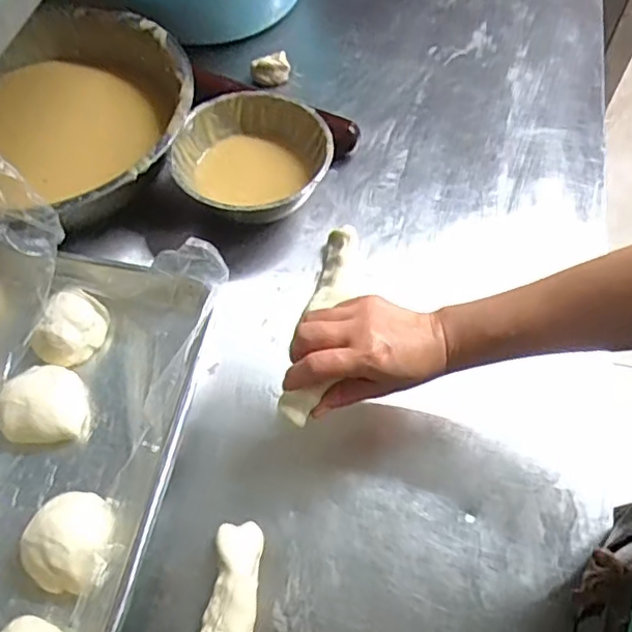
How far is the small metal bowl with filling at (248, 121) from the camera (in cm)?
66.7
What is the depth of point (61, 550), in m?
0.473
